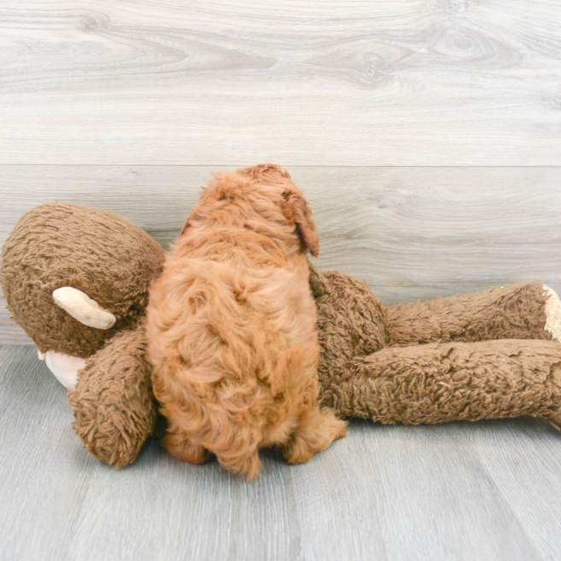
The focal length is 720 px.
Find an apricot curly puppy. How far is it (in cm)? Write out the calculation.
Location: (239, 326)
Endpoints: (239, 470), (241, 170)
Size in the image = sqrt((241 - 239)^2 + (470 - 170)^2) = 300 px
Physical size: about 25.2 cm
Depth = focal length * physical size / size in the image = 720 * 25.2 / 300 = 60.5 cm
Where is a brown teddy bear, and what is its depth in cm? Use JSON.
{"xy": [359, 340], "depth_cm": 70.6}
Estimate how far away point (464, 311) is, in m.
0.763
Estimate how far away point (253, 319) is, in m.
0.585
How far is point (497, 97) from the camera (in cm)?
76.7
